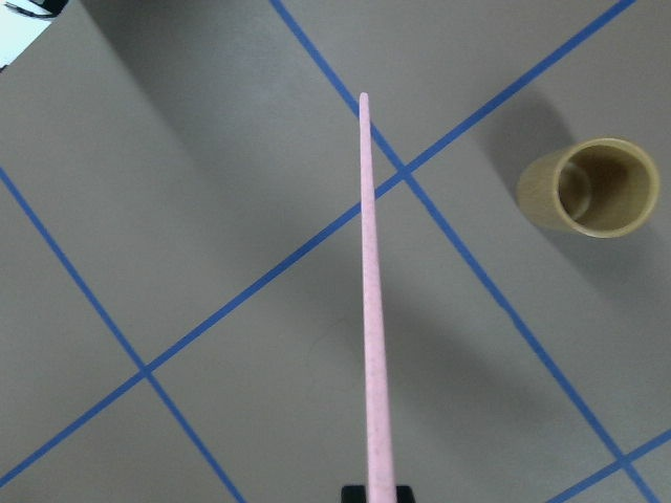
[request] Say the depth of pixel [355, 200]. (Unit: inches)
[reply] roughly 21 in
[request] Say the depth of pixel [647, 194]. (Unit: inches)
[reply] roughly 15 in
[request] Say the depth of pixel [133, 410]. (Unit: inches)
[reply] roughly 24 in
[request] Say the depth of pixel [347, 215]. (Unit: inches)
[reply] roughly 21 in
[request] Say the depth of pixel [582, 311]. (Unit: inches)
[reply] roughly 20 in
